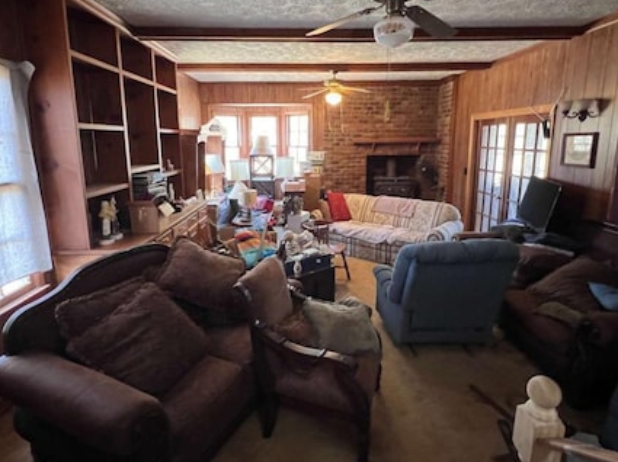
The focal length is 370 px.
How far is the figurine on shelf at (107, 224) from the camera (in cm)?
287.1
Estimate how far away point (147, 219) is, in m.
3.133
